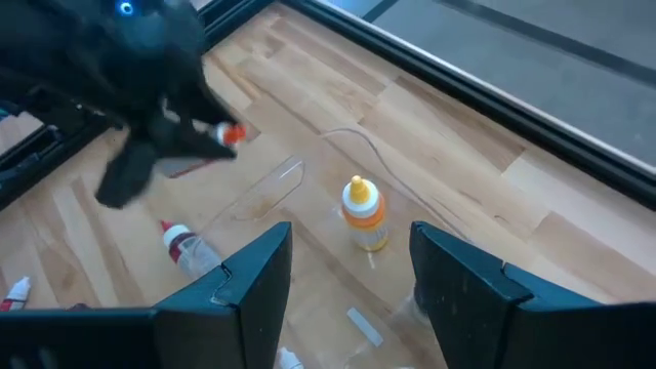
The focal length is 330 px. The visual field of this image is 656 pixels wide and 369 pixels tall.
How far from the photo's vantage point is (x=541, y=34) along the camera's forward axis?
4.876 ft

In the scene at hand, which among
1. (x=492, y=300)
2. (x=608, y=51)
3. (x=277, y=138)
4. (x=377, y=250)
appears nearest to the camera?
(x=492, y=300)

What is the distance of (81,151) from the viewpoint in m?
0.483

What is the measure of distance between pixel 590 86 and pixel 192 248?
1.617m

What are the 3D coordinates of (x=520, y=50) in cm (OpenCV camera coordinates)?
(86.1, -59.4, 146.8)

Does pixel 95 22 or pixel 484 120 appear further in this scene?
pixel 484 120

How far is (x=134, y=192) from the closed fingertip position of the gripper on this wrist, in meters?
0.182

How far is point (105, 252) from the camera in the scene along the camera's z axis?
39.3 cm

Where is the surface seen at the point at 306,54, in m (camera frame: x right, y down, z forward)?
(-0.029, -0.186, 0.476)

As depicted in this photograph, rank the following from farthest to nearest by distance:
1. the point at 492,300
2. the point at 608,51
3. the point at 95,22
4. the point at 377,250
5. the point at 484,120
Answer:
the point at 608,51 > the point at 484,120 > the point at 377,250 > the point at 95,22 > the point at 492,300

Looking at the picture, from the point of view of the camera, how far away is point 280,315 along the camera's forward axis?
0.088m

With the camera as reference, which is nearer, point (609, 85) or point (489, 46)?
point (609, 85)

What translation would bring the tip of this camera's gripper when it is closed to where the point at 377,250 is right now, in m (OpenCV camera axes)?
(0.040, 0.047, 0.220)

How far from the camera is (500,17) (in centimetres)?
157.8

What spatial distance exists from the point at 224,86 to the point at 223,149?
20.9 centimetres

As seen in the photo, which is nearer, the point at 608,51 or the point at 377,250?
the point at 377,250

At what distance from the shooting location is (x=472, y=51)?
4.982 feet

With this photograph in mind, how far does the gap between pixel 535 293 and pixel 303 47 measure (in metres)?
0.482

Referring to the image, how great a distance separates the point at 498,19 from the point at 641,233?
1.627 metres

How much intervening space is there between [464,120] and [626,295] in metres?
0.215

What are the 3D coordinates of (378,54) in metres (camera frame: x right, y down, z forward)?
(0.069, -0.173, 0.445)

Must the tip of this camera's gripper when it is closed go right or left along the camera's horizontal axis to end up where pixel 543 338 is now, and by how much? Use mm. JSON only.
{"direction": "right", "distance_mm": 24}

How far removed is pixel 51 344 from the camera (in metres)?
0.034

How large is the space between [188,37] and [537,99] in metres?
1.483

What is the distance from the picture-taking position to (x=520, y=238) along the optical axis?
30.8 centimetres

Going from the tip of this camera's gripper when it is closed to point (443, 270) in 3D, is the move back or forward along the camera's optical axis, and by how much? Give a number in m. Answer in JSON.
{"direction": "back", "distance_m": 0.025}

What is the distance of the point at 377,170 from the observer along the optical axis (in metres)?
0.369
